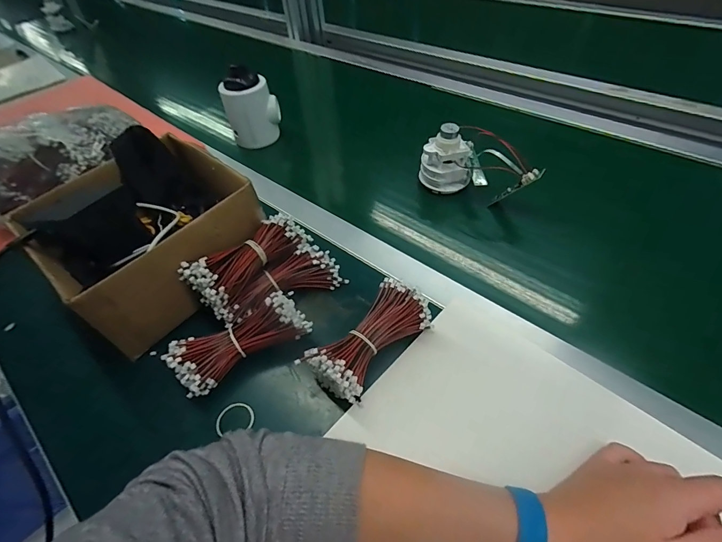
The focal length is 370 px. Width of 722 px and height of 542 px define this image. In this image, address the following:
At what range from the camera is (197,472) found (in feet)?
0.762

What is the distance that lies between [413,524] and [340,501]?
2.52 inches

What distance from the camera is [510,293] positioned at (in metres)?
0.419

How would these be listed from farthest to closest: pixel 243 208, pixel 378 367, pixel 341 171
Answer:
pixel 341 171 > pixel 243 208 > pixel 378 367

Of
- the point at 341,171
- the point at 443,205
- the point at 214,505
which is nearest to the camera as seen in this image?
the point at 214,505

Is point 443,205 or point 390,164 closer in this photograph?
point 443,205

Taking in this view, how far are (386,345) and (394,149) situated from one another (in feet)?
3.890

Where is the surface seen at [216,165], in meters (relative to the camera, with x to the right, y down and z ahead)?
(-0.166, -0.122, 0.430)

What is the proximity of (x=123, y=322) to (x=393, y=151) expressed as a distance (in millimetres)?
1227

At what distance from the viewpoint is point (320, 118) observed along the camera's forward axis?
116.4 centimetres

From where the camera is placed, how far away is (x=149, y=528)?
19.5 centimetres

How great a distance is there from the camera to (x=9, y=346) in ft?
1.387

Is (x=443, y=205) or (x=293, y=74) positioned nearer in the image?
(x=443, y=205)

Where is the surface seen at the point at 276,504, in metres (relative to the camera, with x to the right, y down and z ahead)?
(-0.054, 0.150, 0.240)

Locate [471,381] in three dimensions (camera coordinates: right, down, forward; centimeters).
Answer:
(11.4, 11.3, 38.4)

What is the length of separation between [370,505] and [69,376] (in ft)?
1.221

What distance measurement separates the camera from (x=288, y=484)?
0.804 ft

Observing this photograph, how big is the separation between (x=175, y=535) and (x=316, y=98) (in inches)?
44.43

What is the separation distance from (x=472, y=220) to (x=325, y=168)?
85.2 cm

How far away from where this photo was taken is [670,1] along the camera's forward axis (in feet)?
3.904

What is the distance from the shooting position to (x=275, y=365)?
38.6cm

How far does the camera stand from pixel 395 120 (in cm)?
134.4
